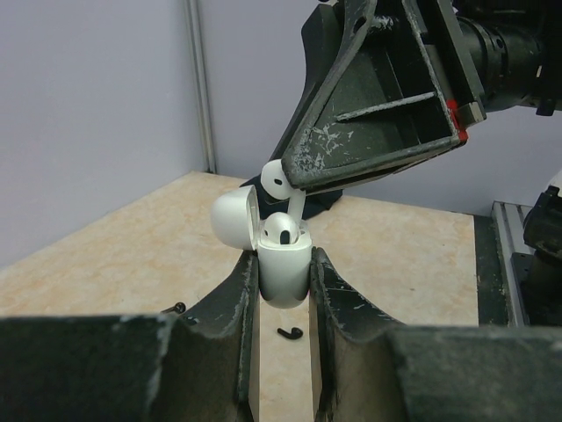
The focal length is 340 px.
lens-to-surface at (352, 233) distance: 25 inches.
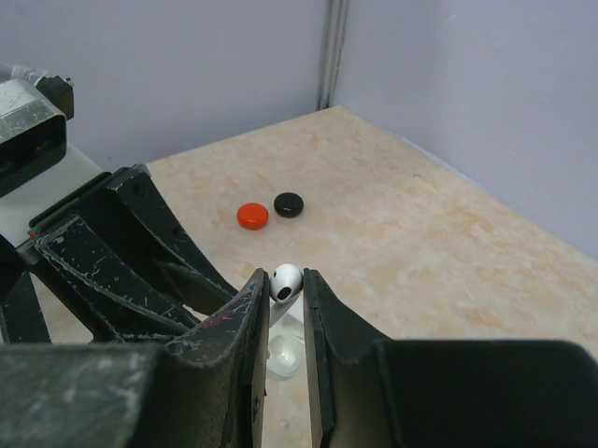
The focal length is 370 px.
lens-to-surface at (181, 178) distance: 25 inches.
